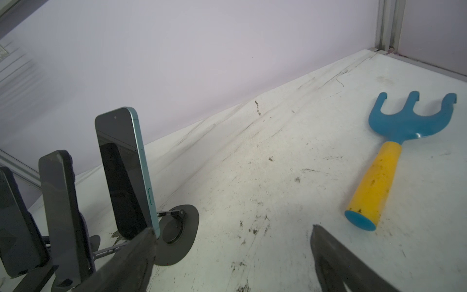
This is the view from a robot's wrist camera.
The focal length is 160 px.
Operator: In the picture, if the phone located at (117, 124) slid a little to the left, would the sideways gap between the phone and the yellow handle widen?
Robot: Yes.
Operator: Does a tool sliding straight from the phone to the yellow handle move toward the image's left edge?
Robot: No.
Operator: Starting a slow downward pan at the top of the picture, which would a viewer see before the other: the phone or the yellow handle?
Robot: The phone.
